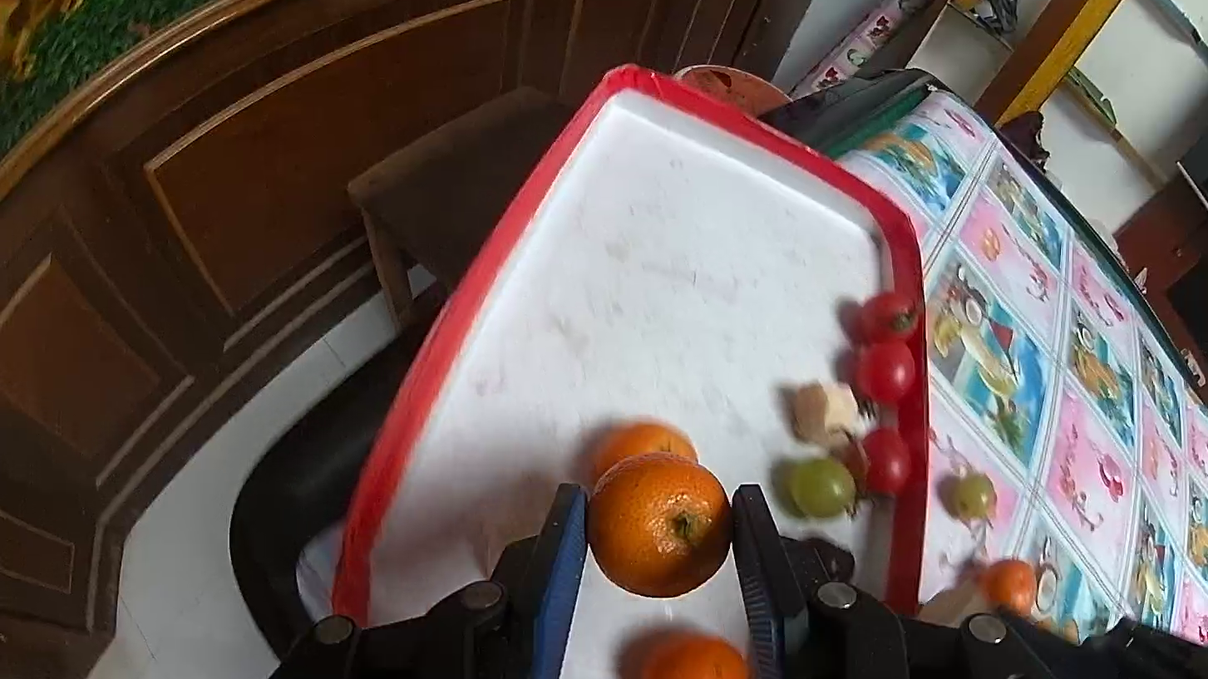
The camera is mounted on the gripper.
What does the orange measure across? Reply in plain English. Approximately 31 millimetres.
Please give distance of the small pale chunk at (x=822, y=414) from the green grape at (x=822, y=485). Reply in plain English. They're about 30 millimetres apart.
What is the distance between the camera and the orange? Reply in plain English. Looks like 105 millimetres.
